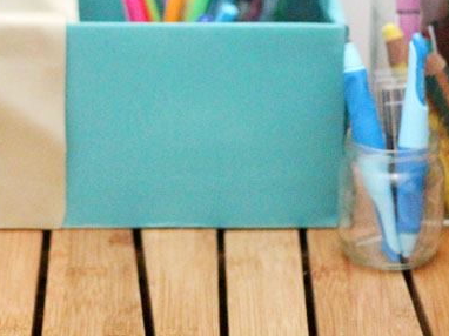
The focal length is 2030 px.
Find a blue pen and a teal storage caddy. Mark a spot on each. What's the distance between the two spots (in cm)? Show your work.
Blue pen: at (413, 141), depth: about 107.2 cm
Teal storage caddy: at (116, 101), depth: about 109.6 cm
Gap in the image plane: about 15.7 cm
Depth gap = 109.6 - 107.2 = 2.4 cm
Total distance = sqrt(gap in the image plane^2 + depth gap^2) = sqrt(15.7^2 + 2.4^2) = 15.9 cm
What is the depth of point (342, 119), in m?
1.10
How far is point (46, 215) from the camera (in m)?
1.12
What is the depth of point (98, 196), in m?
1.12
